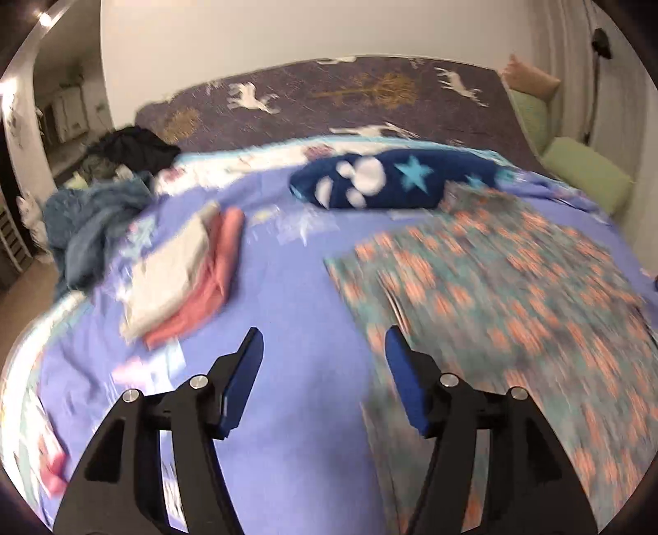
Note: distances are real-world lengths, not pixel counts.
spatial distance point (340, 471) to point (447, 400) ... 11.5 cm.
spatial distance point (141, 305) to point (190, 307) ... 10.9 cm.
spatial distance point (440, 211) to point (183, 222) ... 56.7 cm.
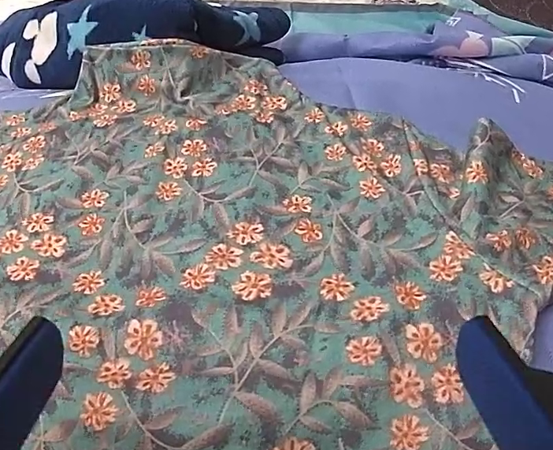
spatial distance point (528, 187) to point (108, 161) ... 30.0 cm.
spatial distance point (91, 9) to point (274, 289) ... 35.2 cm.
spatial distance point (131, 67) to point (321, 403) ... 31.7 cm.
